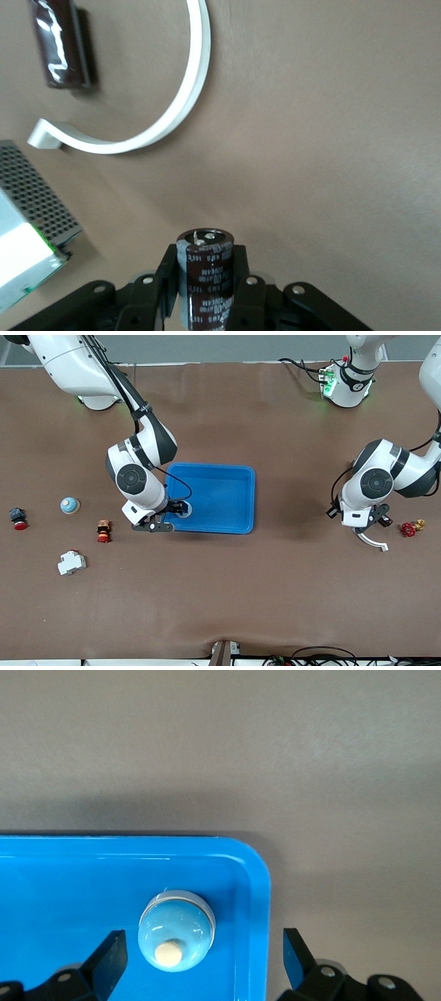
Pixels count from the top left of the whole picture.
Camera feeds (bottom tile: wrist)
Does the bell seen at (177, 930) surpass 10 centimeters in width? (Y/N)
N
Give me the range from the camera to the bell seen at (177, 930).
0.198 meters
